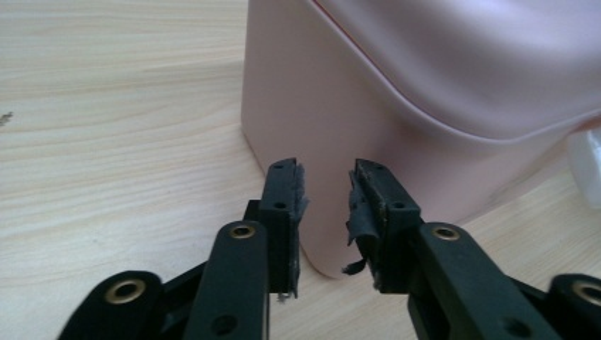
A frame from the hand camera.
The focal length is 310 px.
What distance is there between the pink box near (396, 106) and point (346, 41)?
It comes to 2.4 cm.
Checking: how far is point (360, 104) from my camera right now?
9.5 cm.
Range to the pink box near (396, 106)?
That's 8.5 cm.
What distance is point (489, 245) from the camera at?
The depth is 22.2 cm.
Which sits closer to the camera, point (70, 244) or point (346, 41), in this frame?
Looks like point (346, 41).
